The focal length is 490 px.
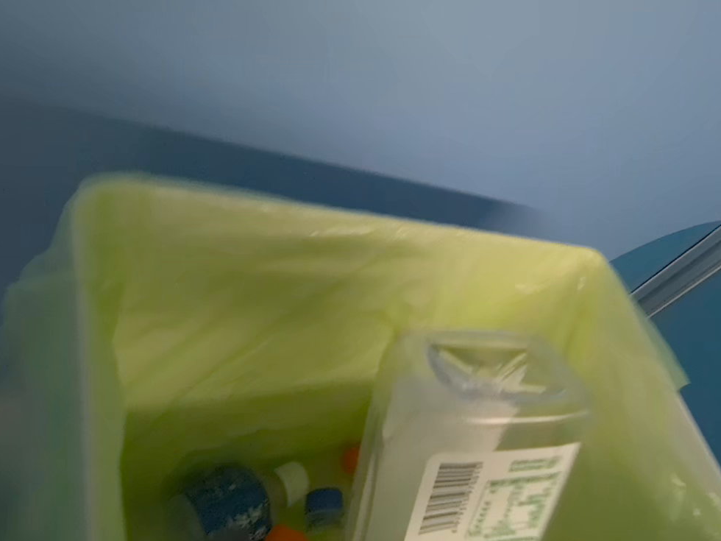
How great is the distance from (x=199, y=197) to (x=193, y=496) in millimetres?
205

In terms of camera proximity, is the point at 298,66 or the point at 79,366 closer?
the point at 79,366

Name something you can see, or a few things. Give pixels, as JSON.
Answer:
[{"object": "clear labelled bottle", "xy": [466, 511]}]

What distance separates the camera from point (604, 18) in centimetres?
22.6

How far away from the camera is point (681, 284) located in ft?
1.864

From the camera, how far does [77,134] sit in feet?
0.730

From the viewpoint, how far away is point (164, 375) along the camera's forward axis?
0.244 meters

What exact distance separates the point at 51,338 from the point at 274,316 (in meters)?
0.094

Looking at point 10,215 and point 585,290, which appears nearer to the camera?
point 10,215

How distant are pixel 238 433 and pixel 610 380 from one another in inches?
8.44

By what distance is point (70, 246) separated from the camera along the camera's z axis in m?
0.163

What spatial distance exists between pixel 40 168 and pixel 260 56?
0.097 m

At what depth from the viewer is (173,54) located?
0.201m

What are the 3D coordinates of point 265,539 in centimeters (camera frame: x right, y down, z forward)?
(-5.1, 15.1, 32.7)

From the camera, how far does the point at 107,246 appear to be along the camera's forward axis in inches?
7.24

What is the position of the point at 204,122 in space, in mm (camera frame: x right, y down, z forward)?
(-62, -59, 231)

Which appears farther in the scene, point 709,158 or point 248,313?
point 709,158

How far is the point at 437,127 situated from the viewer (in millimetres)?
265
